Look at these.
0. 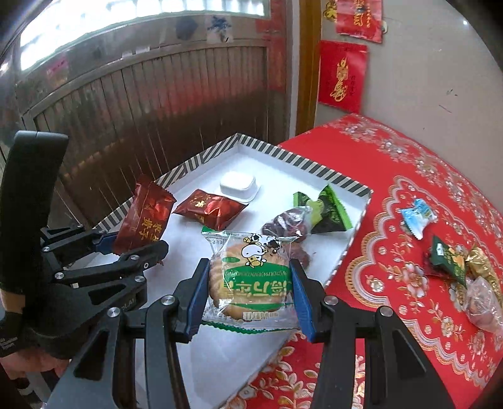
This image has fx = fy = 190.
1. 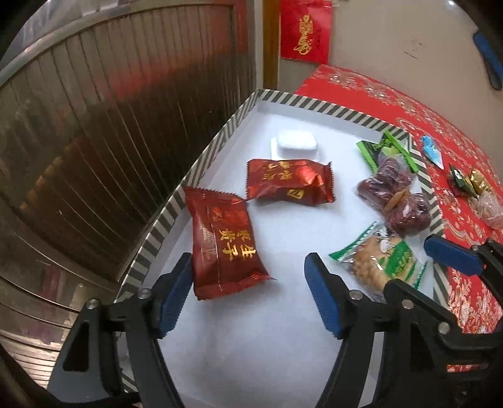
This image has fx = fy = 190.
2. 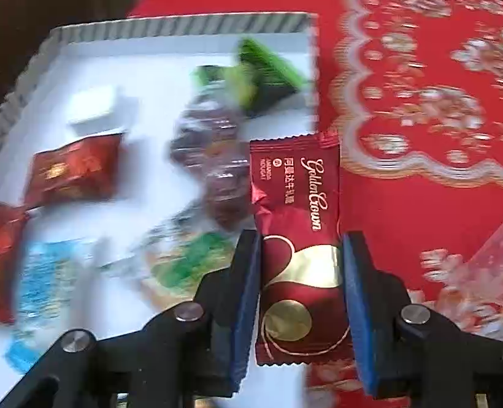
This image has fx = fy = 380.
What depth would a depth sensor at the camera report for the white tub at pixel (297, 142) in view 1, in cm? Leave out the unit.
18.2

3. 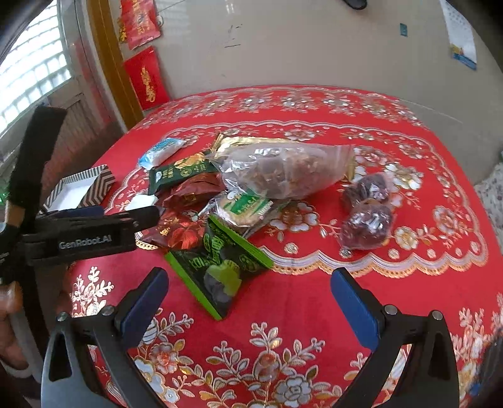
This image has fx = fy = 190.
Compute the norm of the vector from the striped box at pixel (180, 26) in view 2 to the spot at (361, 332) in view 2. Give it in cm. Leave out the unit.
25.4

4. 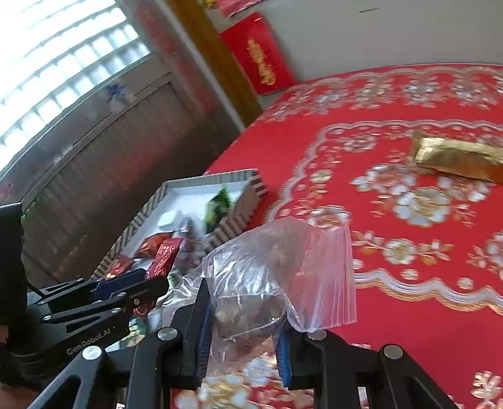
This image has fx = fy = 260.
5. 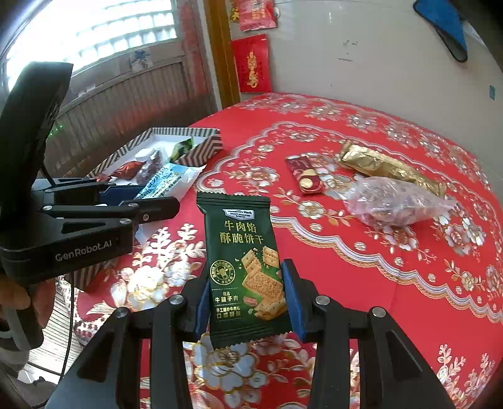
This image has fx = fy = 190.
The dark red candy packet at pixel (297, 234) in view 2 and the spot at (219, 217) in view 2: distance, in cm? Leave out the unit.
7.3

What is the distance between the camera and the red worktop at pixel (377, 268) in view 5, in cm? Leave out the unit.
14.8

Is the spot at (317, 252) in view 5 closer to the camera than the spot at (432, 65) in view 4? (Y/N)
Y

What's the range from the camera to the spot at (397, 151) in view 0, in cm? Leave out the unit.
34.5

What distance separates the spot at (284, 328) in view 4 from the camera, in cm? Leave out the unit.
8.4

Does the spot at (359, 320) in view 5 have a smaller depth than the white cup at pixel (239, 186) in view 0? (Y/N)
Y

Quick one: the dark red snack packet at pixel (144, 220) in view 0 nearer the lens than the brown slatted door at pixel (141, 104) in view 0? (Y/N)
Y

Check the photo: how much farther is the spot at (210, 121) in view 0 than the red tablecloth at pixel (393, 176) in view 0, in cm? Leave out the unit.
17.2

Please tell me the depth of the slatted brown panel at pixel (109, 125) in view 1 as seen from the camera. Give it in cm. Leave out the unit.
21.6

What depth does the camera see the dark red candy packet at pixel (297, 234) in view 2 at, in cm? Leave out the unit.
12.2

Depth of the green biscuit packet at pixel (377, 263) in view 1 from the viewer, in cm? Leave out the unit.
10.8

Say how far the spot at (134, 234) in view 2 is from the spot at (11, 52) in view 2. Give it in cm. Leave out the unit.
39.0

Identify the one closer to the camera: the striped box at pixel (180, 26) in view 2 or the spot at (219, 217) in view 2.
spot at (219, 217) in view 2

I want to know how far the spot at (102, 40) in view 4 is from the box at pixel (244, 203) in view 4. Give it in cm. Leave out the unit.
60.0

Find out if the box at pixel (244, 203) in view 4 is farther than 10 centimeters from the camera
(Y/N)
Y

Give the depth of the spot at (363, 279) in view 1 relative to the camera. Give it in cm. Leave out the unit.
11.3

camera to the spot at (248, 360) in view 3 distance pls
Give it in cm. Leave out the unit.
10.9

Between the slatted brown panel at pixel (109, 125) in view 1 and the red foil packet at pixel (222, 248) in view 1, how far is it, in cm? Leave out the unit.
26.5

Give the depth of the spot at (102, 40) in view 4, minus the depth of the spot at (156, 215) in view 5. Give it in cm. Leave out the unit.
35.3

